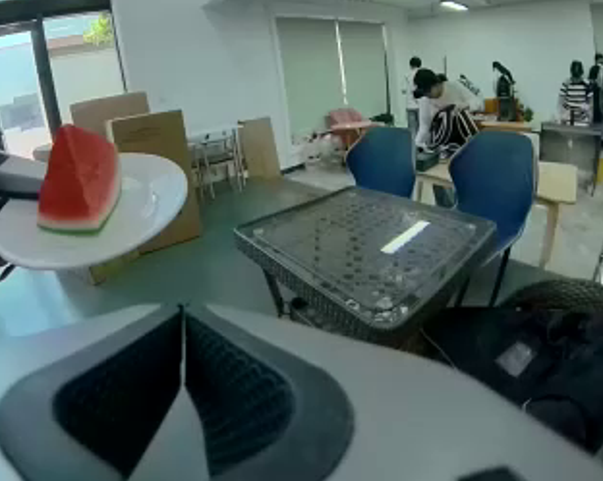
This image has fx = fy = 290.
the depth at the plate seen at 136,213 (cm)? Round it. Don't use digits.
Answer: Seventeen centimetres.
Can you tell how far the point at 194,22 is from the camera (cm)? Round it. Don't use digits.
Answer: Two hundred eighty-seven centimetres.
Can the camera see the watermelon right now? (Y/N)
Answer: Y.
Can you tell how far the point at 383,20 is from the camera (cm)? Round it. Don't use digits.
Answer: Five hundred thirty-two centimetres.
